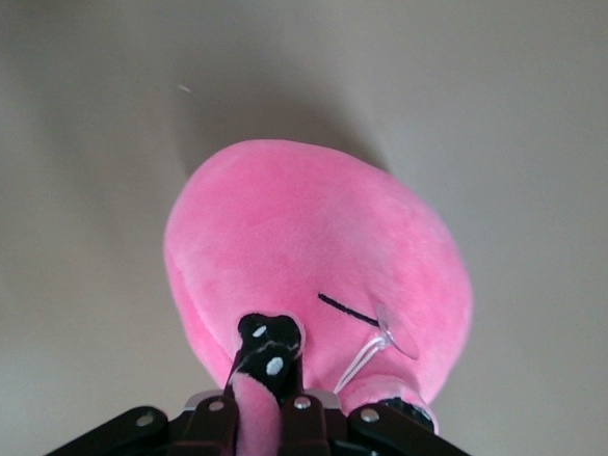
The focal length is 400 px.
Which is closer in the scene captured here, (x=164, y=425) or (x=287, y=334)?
(x=164, y=425)

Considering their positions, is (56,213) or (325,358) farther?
(56,213)

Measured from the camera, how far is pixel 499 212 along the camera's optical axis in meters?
0.37

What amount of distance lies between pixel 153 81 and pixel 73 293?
0.771 feet

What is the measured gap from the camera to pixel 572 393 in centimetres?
40.3

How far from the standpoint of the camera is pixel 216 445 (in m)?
0.09

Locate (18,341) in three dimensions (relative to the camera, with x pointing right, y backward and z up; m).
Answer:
(-0.316, -0.434, -0.125)

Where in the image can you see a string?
(360, 360)

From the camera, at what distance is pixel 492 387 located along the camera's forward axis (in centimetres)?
40.8

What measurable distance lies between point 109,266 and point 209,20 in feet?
0.84

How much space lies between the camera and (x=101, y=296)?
0.41m

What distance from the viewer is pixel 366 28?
13.31 inches

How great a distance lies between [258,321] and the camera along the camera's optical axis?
5.71 inches

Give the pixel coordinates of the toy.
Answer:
(314,267)

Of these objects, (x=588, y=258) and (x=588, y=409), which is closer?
(x=588, y=258)

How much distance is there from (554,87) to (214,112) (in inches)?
11.54

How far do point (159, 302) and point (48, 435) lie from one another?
23.0cm

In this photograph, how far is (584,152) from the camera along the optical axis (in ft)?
1.15

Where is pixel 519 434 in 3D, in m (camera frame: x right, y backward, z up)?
(0.222, -0.418, -0.214)
